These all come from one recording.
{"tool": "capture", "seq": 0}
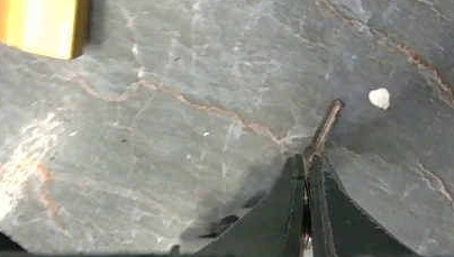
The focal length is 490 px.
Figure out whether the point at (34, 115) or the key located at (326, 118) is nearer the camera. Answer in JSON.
{"value": "key located at (326, 118)"}
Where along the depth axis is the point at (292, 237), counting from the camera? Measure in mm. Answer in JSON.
{"value_mm": 86}
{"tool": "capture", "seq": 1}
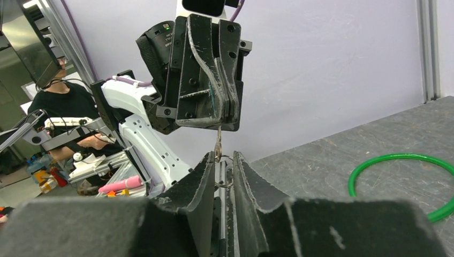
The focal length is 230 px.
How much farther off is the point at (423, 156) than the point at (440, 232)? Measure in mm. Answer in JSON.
{"value_mm": 140}
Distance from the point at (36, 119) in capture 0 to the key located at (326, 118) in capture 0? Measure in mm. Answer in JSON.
{"value_mm": 105}
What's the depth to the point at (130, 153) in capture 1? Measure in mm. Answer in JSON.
{"value_mm": 811}
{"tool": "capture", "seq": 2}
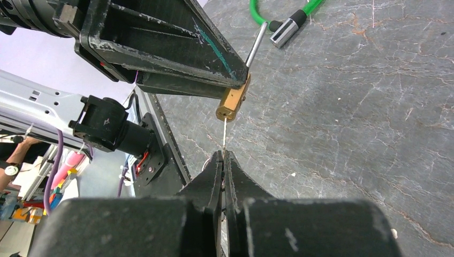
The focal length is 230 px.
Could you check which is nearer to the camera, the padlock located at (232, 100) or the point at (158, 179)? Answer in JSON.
{"value": "padlock located at (232, 100)"}
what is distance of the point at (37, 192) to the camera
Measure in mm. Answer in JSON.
{"value_mm": 1176}
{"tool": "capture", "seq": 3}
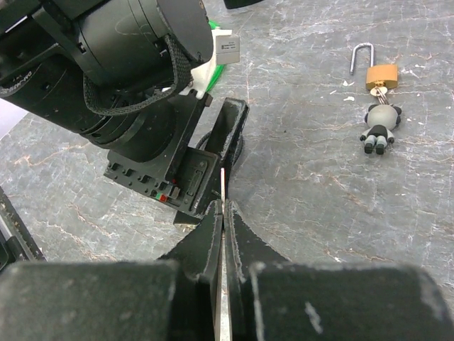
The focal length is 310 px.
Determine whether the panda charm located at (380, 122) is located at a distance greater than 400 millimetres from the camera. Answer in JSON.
{"value": false}
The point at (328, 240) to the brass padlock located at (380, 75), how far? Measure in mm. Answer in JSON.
{"value_mm": 185}
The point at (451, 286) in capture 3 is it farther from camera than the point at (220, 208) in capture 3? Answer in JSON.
{"value": true}
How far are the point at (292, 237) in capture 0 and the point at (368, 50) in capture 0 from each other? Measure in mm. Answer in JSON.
{"value_mm": 75}
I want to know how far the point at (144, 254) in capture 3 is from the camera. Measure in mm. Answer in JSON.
{"value_mm": 325}
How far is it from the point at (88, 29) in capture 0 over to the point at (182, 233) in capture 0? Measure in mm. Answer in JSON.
{"value_mm": 81}
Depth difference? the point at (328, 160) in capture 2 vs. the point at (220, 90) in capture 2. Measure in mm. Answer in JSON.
{"value_mm": 74}
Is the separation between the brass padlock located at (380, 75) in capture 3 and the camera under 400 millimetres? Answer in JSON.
{"value": true}
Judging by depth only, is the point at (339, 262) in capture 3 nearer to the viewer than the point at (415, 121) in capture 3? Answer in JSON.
{"value": true}
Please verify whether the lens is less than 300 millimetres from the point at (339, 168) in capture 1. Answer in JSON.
{"value": false}
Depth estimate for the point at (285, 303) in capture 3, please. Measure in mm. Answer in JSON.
{"value_mm": 31}
